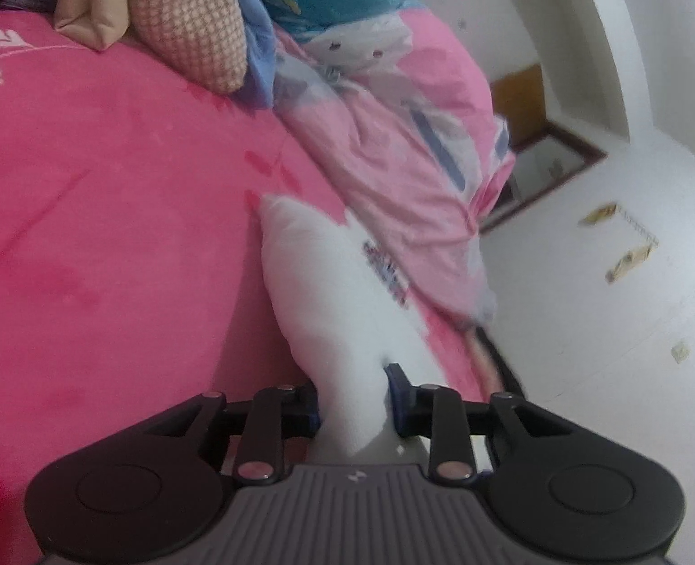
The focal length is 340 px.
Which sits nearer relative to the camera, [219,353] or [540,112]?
[219,353]

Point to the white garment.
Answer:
(326,292)

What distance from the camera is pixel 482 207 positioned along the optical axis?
3.195 feet

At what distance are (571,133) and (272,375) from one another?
122.53 inches

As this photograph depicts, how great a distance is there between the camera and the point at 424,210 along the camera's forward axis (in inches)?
26.38

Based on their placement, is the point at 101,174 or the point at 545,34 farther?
the point at 545,34

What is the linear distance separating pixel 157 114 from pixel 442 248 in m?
0.611

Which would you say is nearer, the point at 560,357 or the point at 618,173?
the point at 560,357

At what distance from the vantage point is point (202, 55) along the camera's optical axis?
299 mm

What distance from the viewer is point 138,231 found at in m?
0.154

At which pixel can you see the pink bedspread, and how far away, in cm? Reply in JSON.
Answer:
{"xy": [118, 211], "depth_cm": 14.6}

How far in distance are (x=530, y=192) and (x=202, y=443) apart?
2836mm

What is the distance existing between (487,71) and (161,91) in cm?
280.3

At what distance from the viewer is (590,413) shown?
119.7cm

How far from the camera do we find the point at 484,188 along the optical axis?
883 millimetres

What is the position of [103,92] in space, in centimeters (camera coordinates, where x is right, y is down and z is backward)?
(-17.9, -14.1, -16.8)

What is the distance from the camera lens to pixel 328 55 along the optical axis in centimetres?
60.7

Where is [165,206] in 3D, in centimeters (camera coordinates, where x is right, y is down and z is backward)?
(-11.3, -4.8, -18.4)

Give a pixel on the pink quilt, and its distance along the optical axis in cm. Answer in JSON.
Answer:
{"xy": [398, 134], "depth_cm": 66.7}

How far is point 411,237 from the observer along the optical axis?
0.651 meters
